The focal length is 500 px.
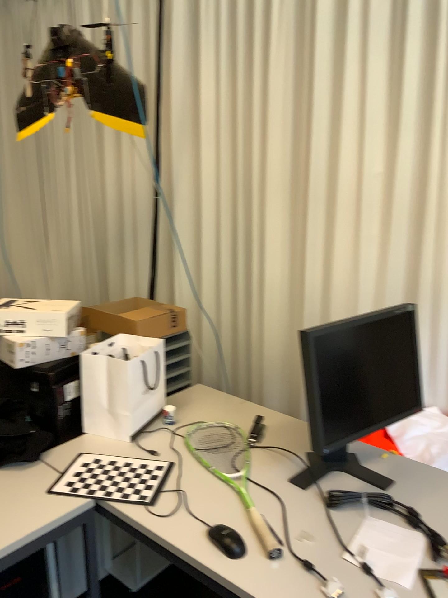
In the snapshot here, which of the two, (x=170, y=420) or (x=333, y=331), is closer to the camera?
(x=333, y=331)

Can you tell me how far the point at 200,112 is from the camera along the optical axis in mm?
2273

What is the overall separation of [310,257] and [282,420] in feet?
2.18

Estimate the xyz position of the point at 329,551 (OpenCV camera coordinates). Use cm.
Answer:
(26, 63, 122)

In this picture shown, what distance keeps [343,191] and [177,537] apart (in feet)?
4.36

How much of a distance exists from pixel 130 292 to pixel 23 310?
0.98 metres

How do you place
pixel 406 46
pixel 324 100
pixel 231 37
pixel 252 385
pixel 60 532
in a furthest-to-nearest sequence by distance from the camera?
pixel 252 385 > pixel 231 37 > pixel 324 100 > pixel 406 46 > pixel 60 532

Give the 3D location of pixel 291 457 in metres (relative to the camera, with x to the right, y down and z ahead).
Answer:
(0.23, 0.55, 1.64)

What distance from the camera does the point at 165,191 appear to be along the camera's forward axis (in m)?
2.44

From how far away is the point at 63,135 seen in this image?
2.93 m

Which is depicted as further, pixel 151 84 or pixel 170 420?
pixel 151 84

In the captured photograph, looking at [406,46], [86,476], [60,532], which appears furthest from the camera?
[406,46]

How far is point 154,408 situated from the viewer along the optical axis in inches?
73.0

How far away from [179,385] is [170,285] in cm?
59

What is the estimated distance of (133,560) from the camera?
6.59 ft

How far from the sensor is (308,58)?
74.4 inches

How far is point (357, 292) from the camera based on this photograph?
6.46ft

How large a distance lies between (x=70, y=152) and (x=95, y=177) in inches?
10.7

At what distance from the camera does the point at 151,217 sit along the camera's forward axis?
8.44ft

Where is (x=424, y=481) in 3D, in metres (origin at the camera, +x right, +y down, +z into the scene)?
(0.62, 0.58, 1.53)

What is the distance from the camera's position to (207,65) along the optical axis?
2.20 meters

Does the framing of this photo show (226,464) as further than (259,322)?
No

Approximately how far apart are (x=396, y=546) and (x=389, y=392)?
46cm
